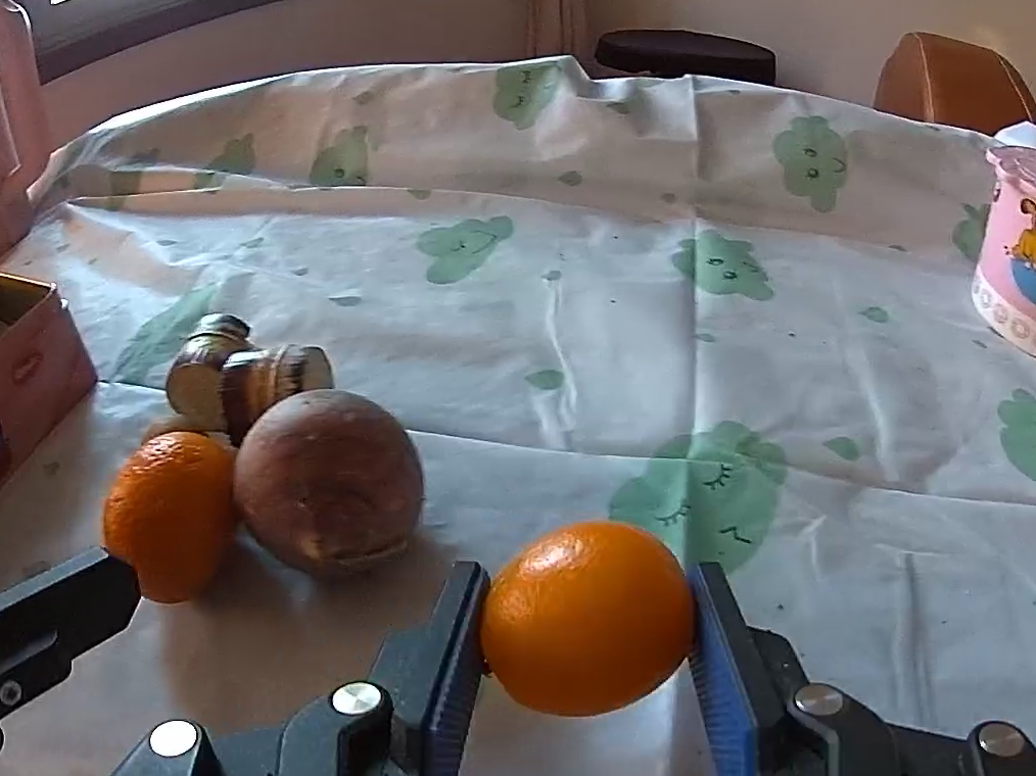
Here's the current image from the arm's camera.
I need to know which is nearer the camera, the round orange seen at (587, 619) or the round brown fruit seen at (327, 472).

Looks like the round orange.

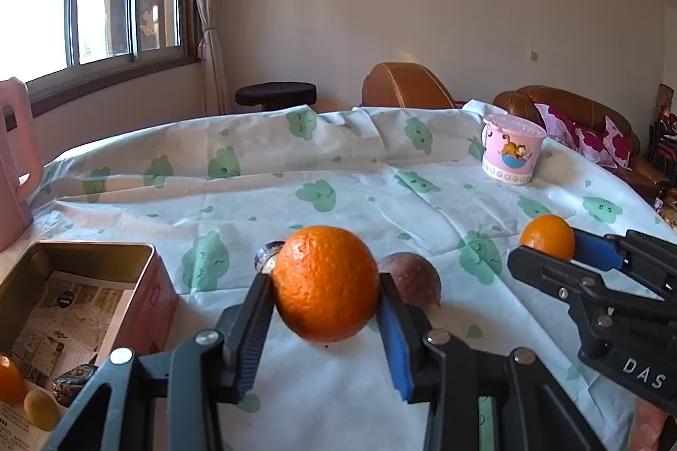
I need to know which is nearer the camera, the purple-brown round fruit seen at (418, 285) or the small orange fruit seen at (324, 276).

Looks like the small orange fruit.

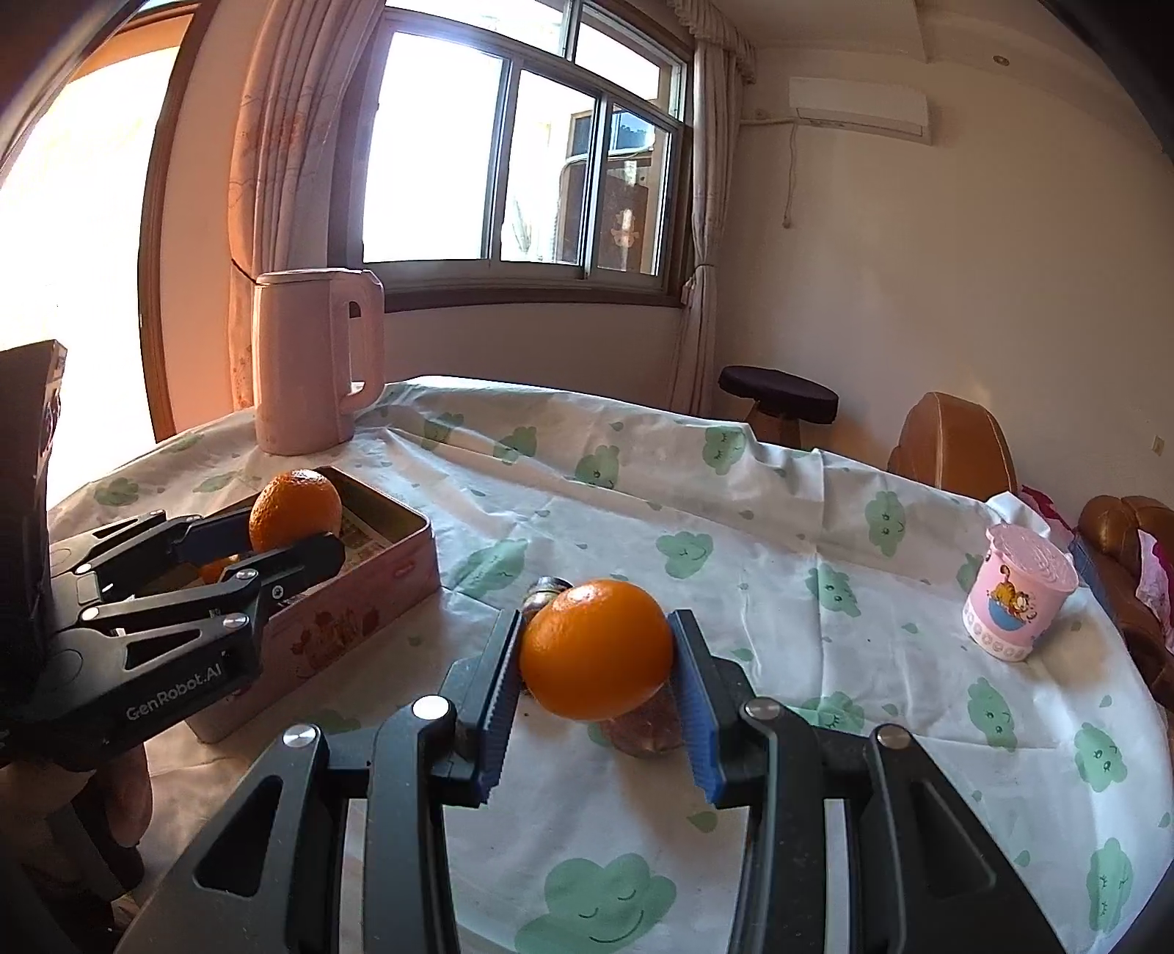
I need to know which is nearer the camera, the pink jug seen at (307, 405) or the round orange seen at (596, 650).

Looks like the round orange.

